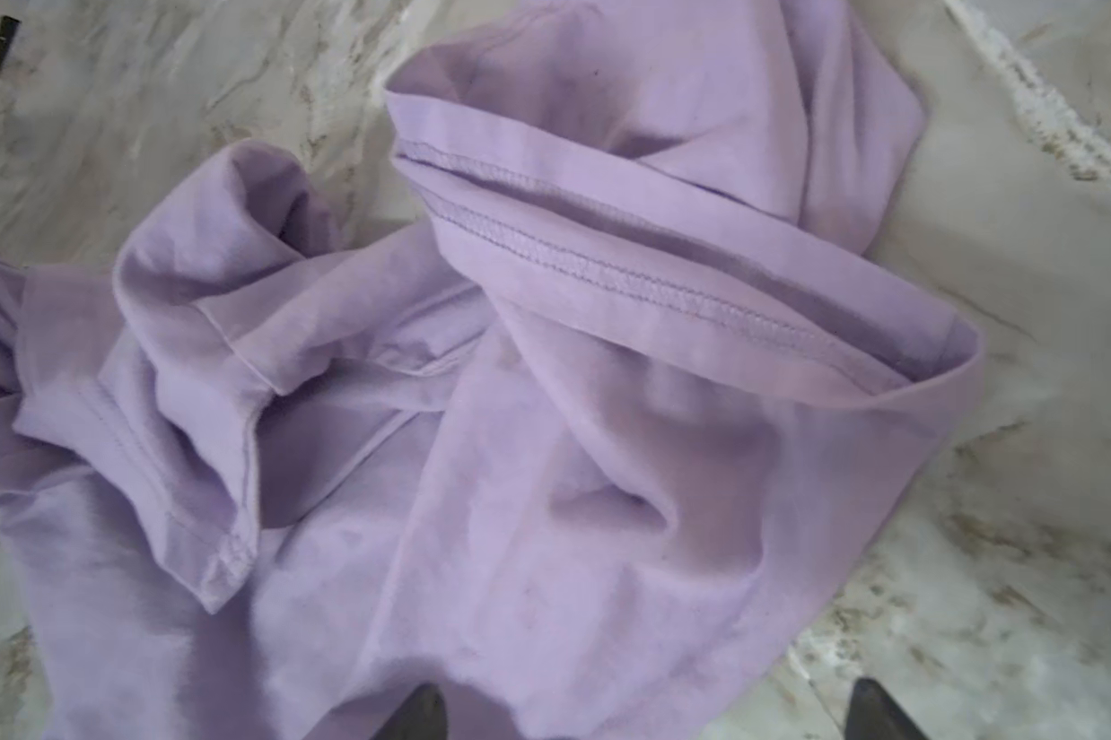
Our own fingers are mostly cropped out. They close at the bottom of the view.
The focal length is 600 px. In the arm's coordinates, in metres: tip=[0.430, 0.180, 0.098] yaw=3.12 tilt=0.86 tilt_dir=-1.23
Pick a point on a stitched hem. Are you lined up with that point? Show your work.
Stitched hem: pixel (634, 282)
Going straight down, the gripper lands at: (745, 658)
Gap right in the image ≈ -0.016 m
Gap up in the image ≈ 0.089 m
Image right, in the arm's axes = (cos(yaw), sin(yaw)) = (cos(3.12), sin(3.12)) = (-1.000, 0.022)
Image up, in the arm's axes = (-sin(yaw), cos(yaw)) = (-0.022, -1.000)
Move = gap right × image right + gap up × image up = -0.016 × (-1.000, 0.022) + 0.089 × (-0.022, -1.000) = (0.014, -0.089) m
Goal = tip + move = (0.430, 0.180) + (0.014, -0.089) = (0.444, 0.091) m
Length of the move = √(0.014² + (-0.089)²) = 0.090 m
Lined up (within 0.02 m)? 0.090 ≥ 0.02, so no
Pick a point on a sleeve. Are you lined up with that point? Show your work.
Sleeve: pixel (209, 357)
Going straight down, the gripper lands at: (745, 658)
Gap right in the image ≈ -0.158 m
Gap up in the image ≈ 0.083 m
Image right, in the arm's axes = (cos(yaw), sin(yaw)) = (cos(3.12), sin(3.12)) = (-1.000, 0.022)
Image up, in the arm's axes = (-sin(yaw), cos(yaw)) = (-0.022, -1.000)
Move = gap right × image right + gap up × image up = -0.158 × (-1.000, 0.022) + 0.083 × (-0.022, -1.000) = (0.156, -0.086) m
Goal = tip + move = (0.430, 0.180) + (0.156, -0.086) = (0.586, 0.094) m
Length of the move = √(0.156² + (-0.086)²) = 0.178 m
Lined up (within 0.02 m)? 0.178 ≥ 0.02, so no
